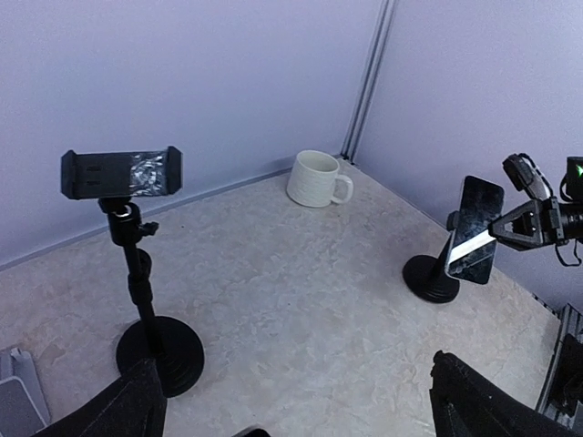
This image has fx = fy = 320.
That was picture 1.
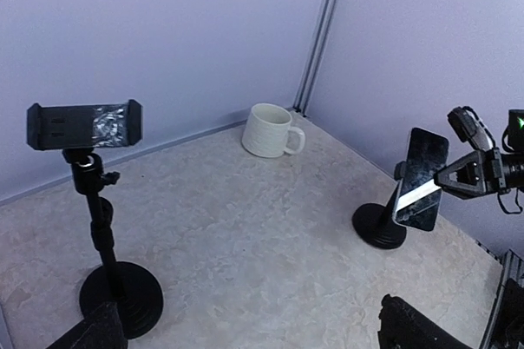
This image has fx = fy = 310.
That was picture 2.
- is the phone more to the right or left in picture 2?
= right
